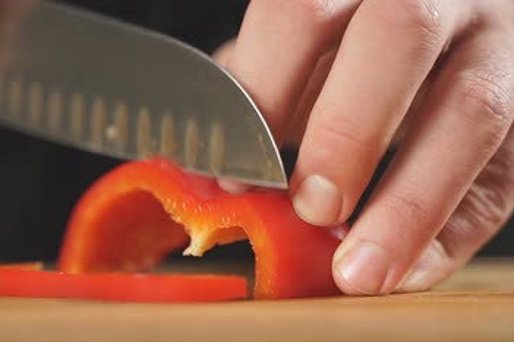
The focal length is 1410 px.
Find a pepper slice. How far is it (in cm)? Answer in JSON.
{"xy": [202, 221], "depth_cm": 33.8}
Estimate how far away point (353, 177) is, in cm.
31.8
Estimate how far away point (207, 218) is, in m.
0.34
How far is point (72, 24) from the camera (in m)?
0.39
